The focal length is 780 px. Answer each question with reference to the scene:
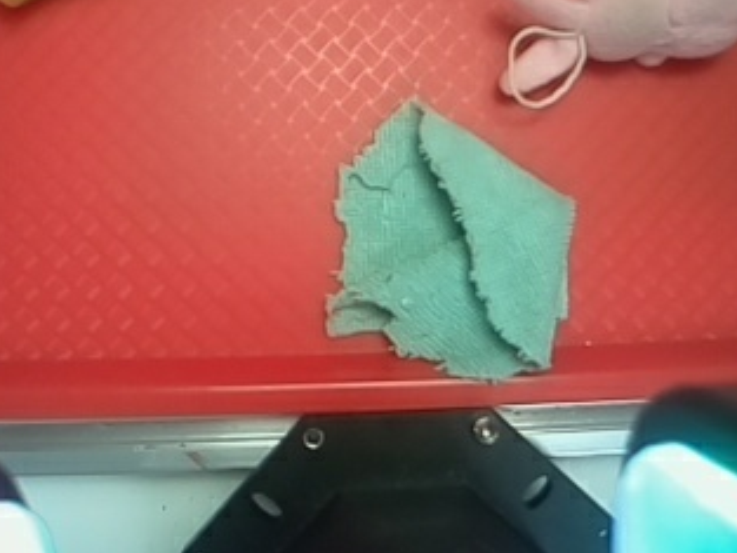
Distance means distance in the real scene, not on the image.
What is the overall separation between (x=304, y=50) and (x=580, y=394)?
155mm

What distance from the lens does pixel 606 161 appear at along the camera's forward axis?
0.930 feet

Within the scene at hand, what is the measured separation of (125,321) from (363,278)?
8.6 cm

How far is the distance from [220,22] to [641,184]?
16.5cm

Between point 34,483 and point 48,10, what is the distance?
17.1 centimetres

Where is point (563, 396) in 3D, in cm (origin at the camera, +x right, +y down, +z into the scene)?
(6.7, 4.1, 26.9)

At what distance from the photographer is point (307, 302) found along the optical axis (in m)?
0.277

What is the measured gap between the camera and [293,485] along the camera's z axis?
0.262 meters

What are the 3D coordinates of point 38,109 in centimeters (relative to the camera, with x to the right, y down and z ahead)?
(-11.9, -6.0, 27.1)

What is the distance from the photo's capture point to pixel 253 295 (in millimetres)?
276

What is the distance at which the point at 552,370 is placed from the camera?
26.9cm

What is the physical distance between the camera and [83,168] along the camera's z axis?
273 mm

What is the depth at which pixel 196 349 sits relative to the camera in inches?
10.85

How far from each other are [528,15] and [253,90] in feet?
0.327

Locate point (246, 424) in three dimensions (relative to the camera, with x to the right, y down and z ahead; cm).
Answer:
(-4.4, 5.3, 28.0)

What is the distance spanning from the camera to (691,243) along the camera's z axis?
0.938ft

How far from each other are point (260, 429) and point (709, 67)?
0.213 metres

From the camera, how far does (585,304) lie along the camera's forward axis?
283mm
